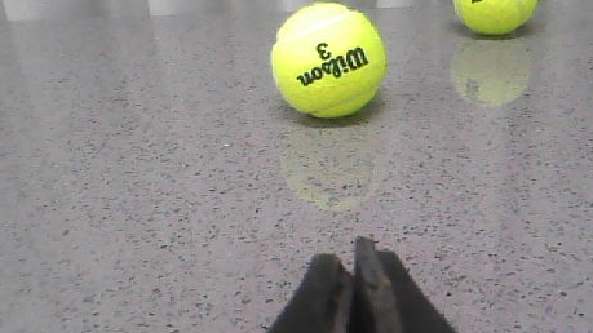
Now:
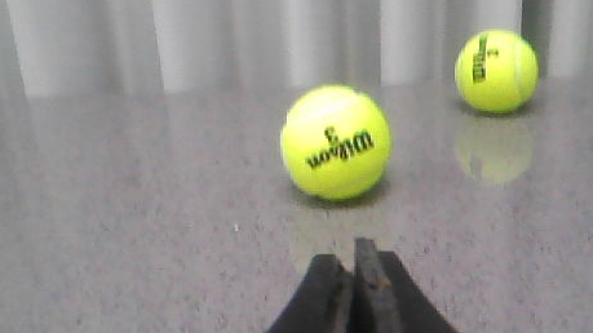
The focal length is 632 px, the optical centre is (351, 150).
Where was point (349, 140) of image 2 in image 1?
[342, 56]
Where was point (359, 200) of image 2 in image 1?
[352, 117]
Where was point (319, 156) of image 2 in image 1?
[311, 73]
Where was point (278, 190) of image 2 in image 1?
[269, 109]
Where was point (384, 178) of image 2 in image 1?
[378, 97]
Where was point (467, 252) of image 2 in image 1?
[462, 166]
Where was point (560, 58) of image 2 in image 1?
out of view
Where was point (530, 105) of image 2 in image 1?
[529, 26]
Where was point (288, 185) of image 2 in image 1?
[279, 103]
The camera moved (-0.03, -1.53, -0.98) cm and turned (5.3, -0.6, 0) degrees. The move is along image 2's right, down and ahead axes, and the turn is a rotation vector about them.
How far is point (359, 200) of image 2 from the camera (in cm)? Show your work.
Match in image 1: (352, 117)
Lens distortion: small
Corrected for the turn = (352, 117) rotated by (-5.3, 0.6, 0) degrees = (359, 176)
Shift in y = 176 - 200 = -24 px
Pixels from centre = 176 - 150 = 26 px
Depth = (focal length × move down - pixels from centre × move ahead) / shift = (632 × (-1.53) - 26 × (-0.98)) / (-24) = (-966.96 - (-25.48)) / (-24) = -941.48 / (-24) = 39.2 cm
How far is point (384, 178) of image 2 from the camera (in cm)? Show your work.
Match in image 1: (378, 97)
Lens distortion: small
Corrected for the turn = (378, 97) rotated by (-5.3, 0.6, 0) degrees = (385, 156)
Shift in y = 156 - 178 = -22 px
Pixels from centre = 156 - 150 = 6 px
Depth = (focal length × move down - pixels from centre × move ahead) / shift = (632 × (-1.53) - 6 × (-0.98)) / (-22) = (-966.96 - (-5.88)) / (-22) = -961.08 / (-22) = 43.7 cm
